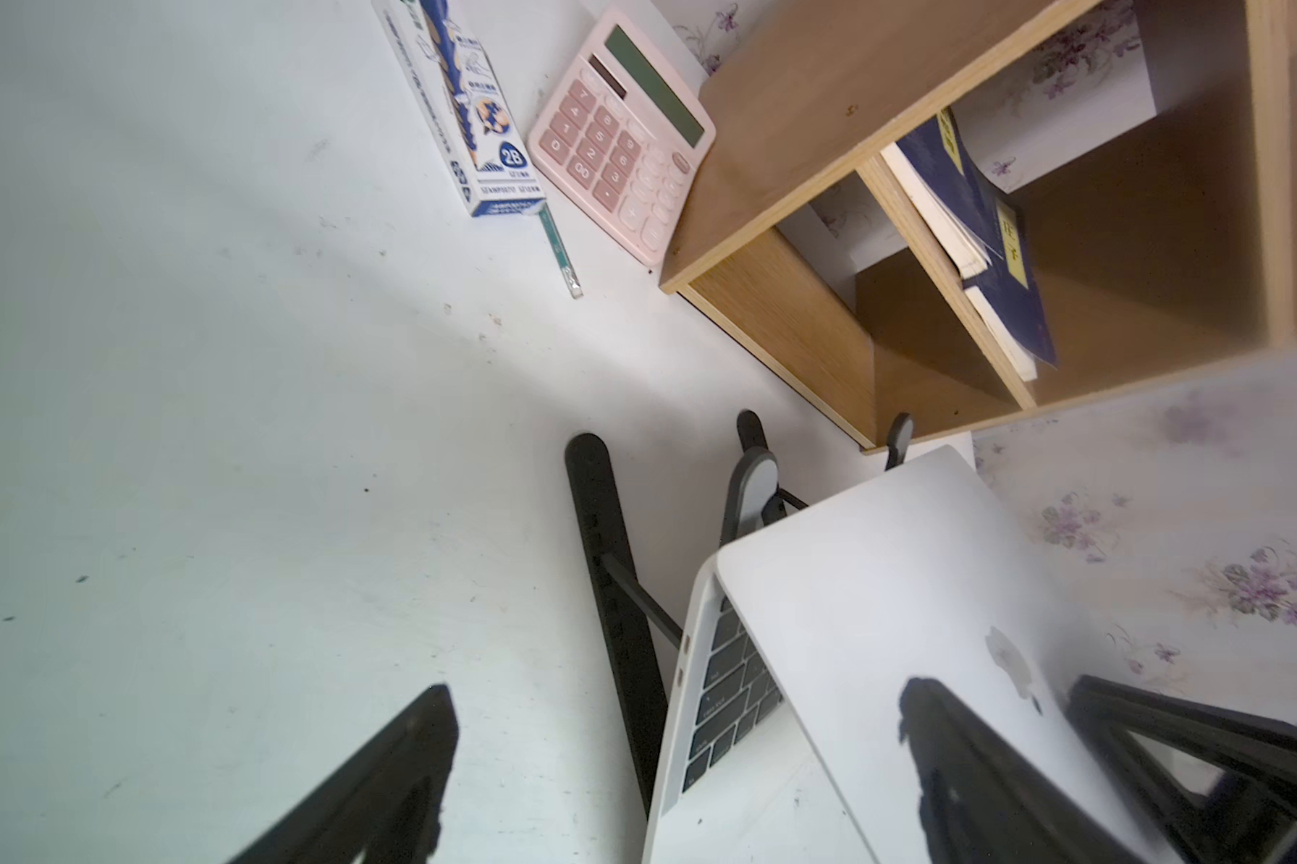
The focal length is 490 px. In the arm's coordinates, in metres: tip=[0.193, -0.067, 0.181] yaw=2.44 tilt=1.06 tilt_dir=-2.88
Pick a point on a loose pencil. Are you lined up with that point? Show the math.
Loose pencil: pixel (559, 253)
Where the gripper would land if lowered vertically: (401, 650)
Offset right in the picture: about 0.056 m
Offset up in the picture: about 0.224 m
Picture right, in the arm's axes = (cos(yaw), sin(yaw)) = (cos(2.44), sin(2.44)) = (-0.764, 0.645)
Picture up, in the arm's axes = (-sin(yaw), cos(yaw)) = (-0.645, -0.764)
Move = offset right * picture right + offset up * picture up = 0.056 * (-0.764, 0.645) + 0.224 * (-0.645, -0.764) = (-0.187, -0.135) m
New position = tip + move = (0.193, -0.067) + (-0.187, -0.135) = (0.006, -0.202) m
Distance to move = sqrt((-0.187)^2 + (-0.135)^2) = 0.231 m
Lined up (within 0.02 m)? 0.231 >= 0.02, so no
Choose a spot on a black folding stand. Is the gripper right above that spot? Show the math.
Black folding stand: pixel (601, 541)
Where the gripper would land if lowered vertically: (401, 650)
Offset right in the picture: about 0.097 m
Offset up in the picture: about 0.051 m
Picture right, in the arm's axes = (cos(yaw), sin(yaw)) = (cos(2.44), sin(2.44)) = (-0.764, 0.645)
Picture up, in the arm's axes = (-sin(yaw), cos(yaw)) = (-0.645, -0.764)
Move = offset right * picture right + offset up * picture up = 0.097 * (-0.764, 0.645) + 0.051 * (-0.645, -0.764) = (-0.107, 0.024) m
New position = tip + move = (0.193, -0.067) + (-0.107, 0.024) = (0.086, -0.043) m
Distance to move = sqrt((-0.107)^2 + 0.024^2) = 0.110 m
Lined up (within 0.02 m)? 0.110 >= 0.02, so no
